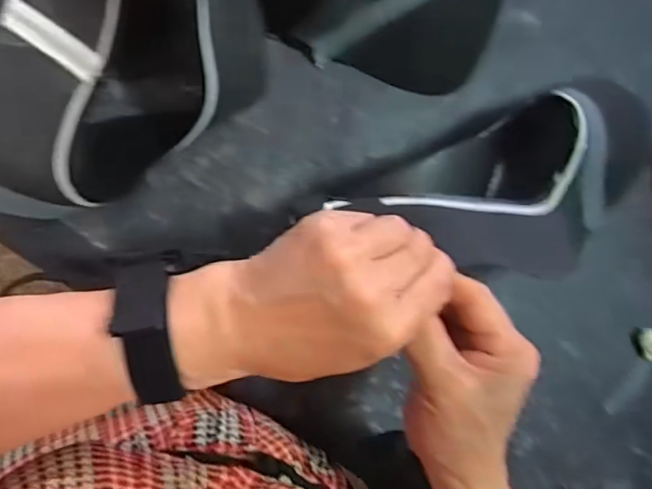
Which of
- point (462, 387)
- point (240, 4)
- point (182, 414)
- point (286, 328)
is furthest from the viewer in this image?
point (182, 414)

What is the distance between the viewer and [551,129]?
0.373 metres

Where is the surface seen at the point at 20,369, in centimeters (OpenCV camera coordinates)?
(-12.5, 5.1, 22.5)

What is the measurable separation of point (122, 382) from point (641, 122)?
0.376 m

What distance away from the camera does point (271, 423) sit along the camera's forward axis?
38.2cm

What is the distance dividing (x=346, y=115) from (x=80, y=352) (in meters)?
0.250

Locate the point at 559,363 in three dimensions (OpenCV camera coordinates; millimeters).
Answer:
(176, 90, 436)

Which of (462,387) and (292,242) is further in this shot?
(462,387)

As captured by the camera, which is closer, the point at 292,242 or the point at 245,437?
the point at 292,242

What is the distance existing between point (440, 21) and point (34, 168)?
288mm

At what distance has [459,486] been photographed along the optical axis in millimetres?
290

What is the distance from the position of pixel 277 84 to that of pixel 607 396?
339 mm

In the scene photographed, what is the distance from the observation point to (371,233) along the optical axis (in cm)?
24.6

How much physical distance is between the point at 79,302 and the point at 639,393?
0.422 m

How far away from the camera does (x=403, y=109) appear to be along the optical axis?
16.01 inches

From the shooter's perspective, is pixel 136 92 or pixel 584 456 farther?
pixel 584 456

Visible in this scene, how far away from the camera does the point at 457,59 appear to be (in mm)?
405

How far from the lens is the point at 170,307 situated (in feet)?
0.821

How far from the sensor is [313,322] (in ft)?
0.766

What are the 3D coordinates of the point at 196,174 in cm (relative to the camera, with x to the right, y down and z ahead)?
(-8.8, -4.8, 37.9)

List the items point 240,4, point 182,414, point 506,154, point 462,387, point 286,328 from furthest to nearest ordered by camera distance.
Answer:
1. point 506,154
2. point 182,414
3. point 240,4
4. point 462,387
5. point 286,328

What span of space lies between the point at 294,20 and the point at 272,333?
0.216 meters

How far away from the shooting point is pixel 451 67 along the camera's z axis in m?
0.409
